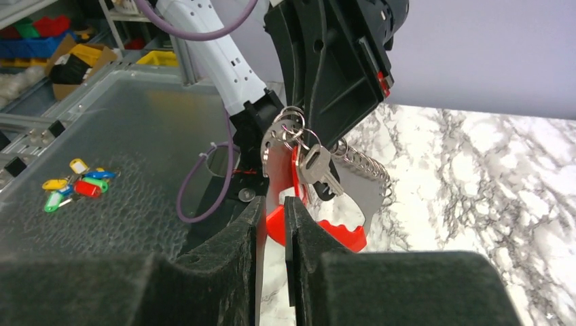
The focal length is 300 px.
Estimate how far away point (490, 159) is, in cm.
58.4
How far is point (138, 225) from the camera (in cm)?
48.6
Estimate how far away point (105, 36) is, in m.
2.197
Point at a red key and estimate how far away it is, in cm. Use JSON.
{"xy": [85, 188], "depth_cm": 52.8}
